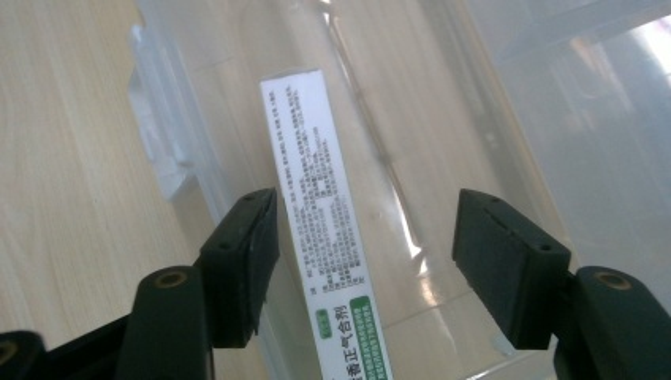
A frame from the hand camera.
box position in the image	(320, 230)
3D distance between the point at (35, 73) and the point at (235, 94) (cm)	14
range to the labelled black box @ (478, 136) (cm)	not visible
